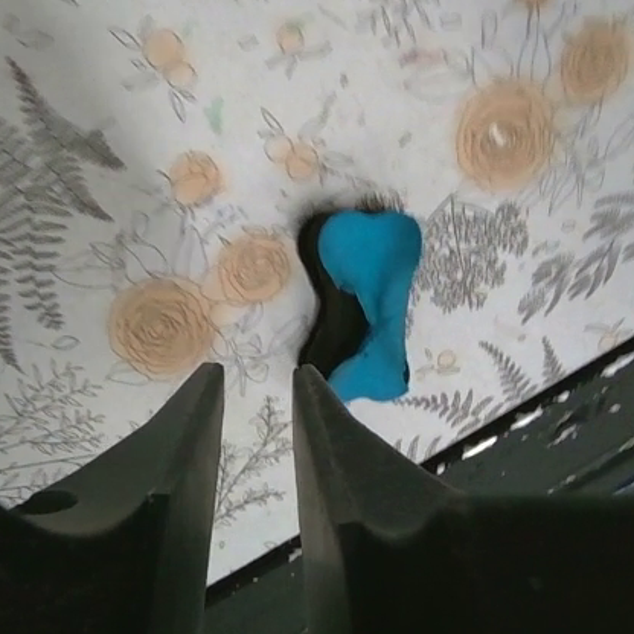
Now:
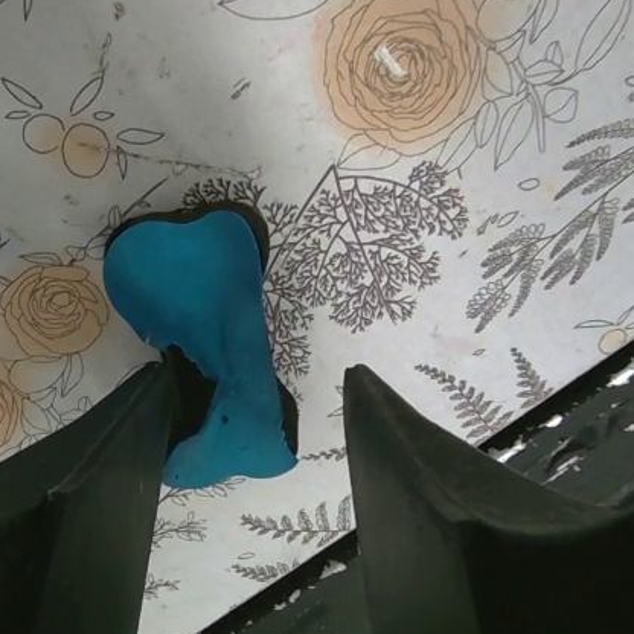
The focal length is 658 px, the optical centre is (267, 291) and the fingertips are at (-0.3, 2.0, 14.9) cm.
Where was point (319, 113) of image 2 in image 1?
[449, 161]
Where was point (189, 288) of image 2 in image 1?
[364, 259]
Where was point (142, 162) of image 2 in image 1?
[335, 176]
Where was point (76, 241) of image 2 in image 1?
[280, 222]
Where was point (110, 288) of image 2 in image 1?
[316, 252]
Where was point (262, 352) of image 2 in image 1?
[404, 307]
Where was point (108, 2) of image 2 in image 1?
[339, 74]
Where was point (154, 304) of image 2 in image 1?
[341, 266]
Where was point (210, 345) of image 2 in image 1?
[369, 299]
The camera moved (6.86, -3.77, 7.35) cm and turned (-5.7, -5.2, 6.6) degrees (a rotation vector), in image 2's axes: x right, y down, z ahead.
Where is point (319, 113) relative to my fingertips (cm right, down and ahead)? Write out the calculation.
Same point in image 1: (449, 161)
Lens distortion: small
With the camera's turn undone = (449, 161) rotated by (5.7, 5.2, -6.6) degrees = (500, 61)
Disparity in x = 500 − 319 = 181 px
Pixels from centre = 500 − 267 = 233 px
Depth = (focal length × move right − pixels from centre × move ahead) ÷ disparity = (658 × 6.86 − 233 × 7.35) ÷ 181 = (4513.88 − 1712.55) ÷ 181 = 2801.33 ÷ 181 = 15.5 cm
Right of the camera = (x − centre x) × depth ÷ focal length = (319 − 267) × 15.5 ÷ 658 = 1.2 cm
Down from the camera = (y − centre y) × depth ÷ focal length = (113 − 291) × 15.5 ÷ 658 = -4.2 cm
Offset = (right, down, depth) − fingertips = (1.2, -4.2, 15.5) − (-0.3, 2.0, 14.9) = (1.5, -6.2, 0.6) cm
Would the fingertips close on that exact spot? no
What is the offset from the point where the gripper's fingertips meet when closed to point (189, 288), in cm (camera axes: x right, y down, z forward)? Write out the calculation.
Same point in image 1: (364, 259)
Lens distortion: small
With the camera's turn undone = (364, 259) rotated by (5.7, 5.2, -6.6) degrees = (419, 177)
Disparity in x = 419 − 189 = 230 px
Pixels from centre = 419 − 267 = 152 px
Depth = (focal length × move right − pixels from centre × move ahead) ÷ disparity = (658 × 6.86 − 152 × 7.35) ÷ 230 = (4513.88 − 1117.2) ÷ 230 = 3396.68 ÷ 230 = 14.8 cm
Right of the camera = (x − centre x) × depth ÷ focal length = (189 − 267) × 14.8 ÷ 658 = -1.8 cm
Down from the camera = (y − centre y) × depth ÷ focal length = (288 − 291) × 14.8 ÷ 658 = -0.1 cm
Offset = (right, down, depth) − fingertips = (-1.8, -0.1, 14.8) − (-0.3, 2.0, 14.9) = (-1.5, -2.1, -0.1) cm
Would the fingertips close on that exact spot? maybe
